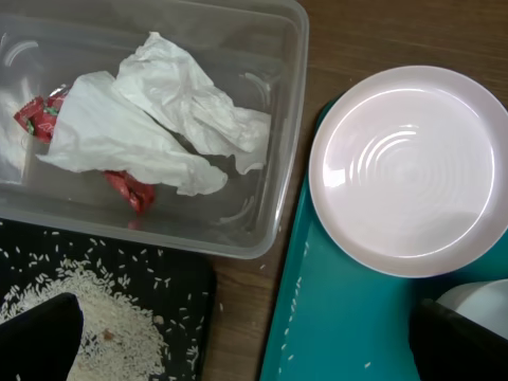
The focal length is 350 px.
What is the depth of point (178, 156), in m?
0.30
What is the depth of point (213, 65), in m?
0.34
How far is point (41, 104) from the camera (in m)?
0.30
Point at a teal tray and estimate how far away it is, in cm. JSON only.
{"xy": [342, 334], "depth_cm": 32.2}
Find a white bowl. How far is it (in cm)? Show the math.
Location: (417, 158)
Edge pixels: (416, 67), (416, 276)
Size in pixels = 276 - 67 = 209 px
Physical size ~ 18.9 cm
Distance from the camera = focal length * physical size / size in pixels = 350 * 18.9 / 209 = 31.7 cm
